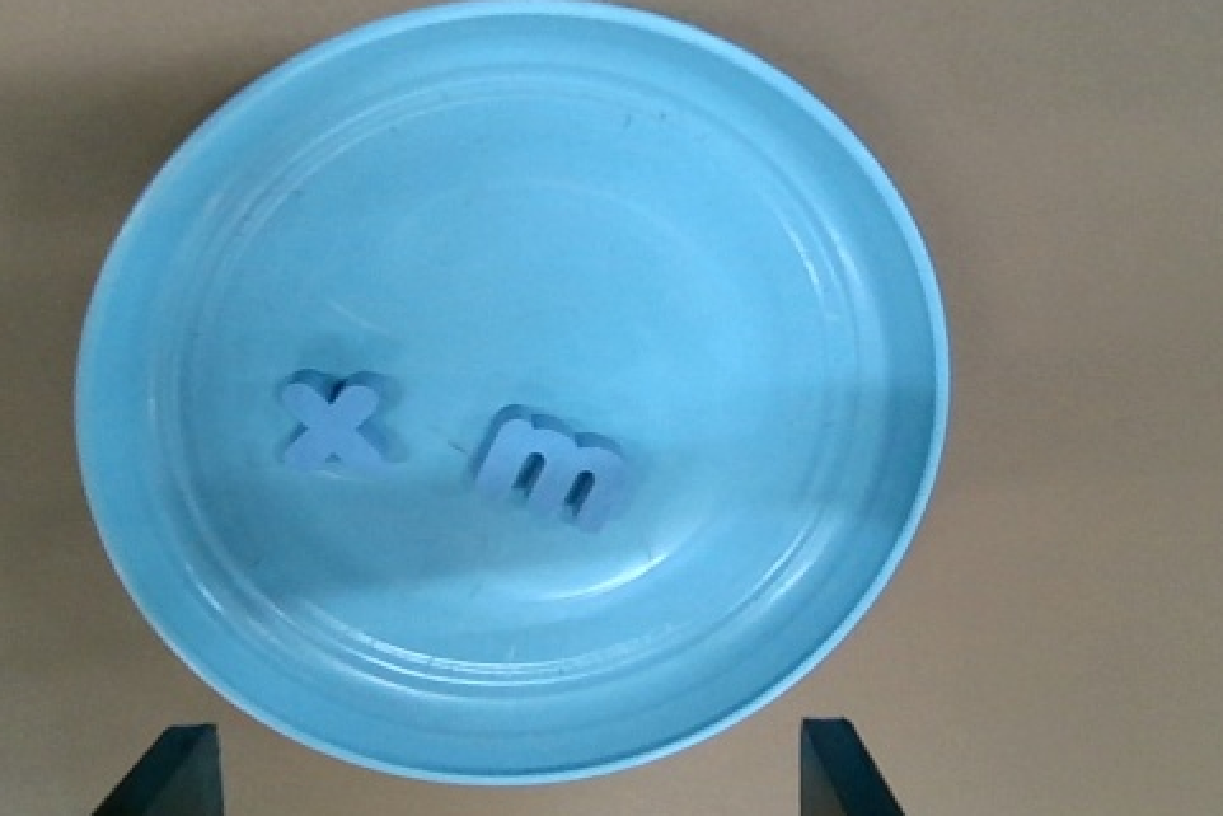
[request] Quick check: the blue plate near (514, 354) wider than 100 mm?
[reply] Yes
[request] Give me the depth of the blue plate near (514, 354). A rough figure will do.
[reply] 24 cm
